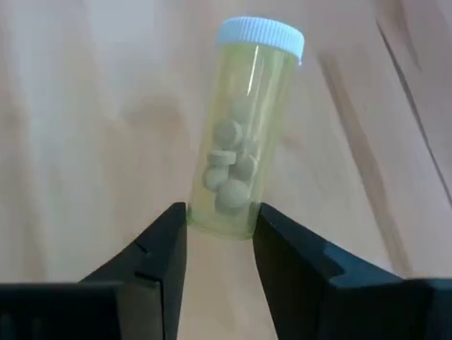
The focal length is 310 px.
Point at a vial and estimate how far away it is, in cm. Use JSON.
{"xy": [261, 43], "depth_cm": 8.7}
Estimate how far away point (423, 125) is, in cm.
17.7
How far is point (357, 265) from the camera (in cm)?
6.4
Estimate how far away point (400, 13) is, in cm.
19.1
